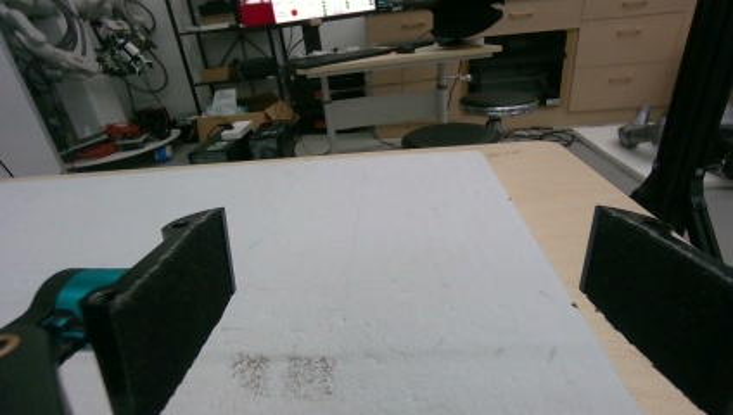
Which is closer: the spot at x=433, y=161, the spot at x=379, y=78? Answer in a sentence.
The spot at x=433, y=161 is closer.
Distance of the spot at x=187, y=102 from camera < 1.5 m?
no
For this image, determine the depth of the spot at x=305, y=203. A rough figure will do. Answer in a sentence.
I'd say 0.3 m.
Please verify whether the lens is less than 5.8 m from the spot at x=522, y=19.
yes
